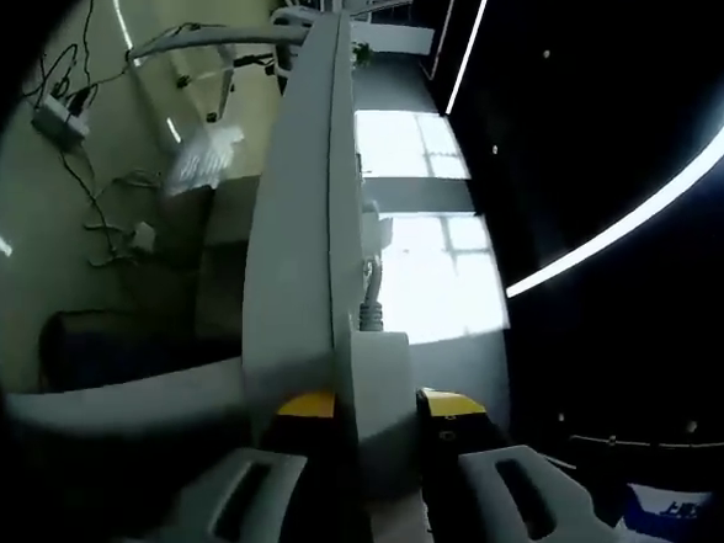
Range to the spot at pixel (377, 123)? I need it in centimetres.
374.6
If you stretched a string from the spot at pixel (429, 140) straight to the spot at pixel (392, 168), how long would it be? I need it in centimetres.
92.8
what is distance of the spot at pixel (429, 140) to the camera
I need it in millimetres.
3646
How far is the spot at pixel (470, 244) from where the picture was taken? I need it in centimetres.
301.1
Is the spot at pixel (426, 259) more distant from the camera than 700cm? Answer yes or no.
no
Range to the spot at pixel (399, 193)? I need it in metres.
3.208
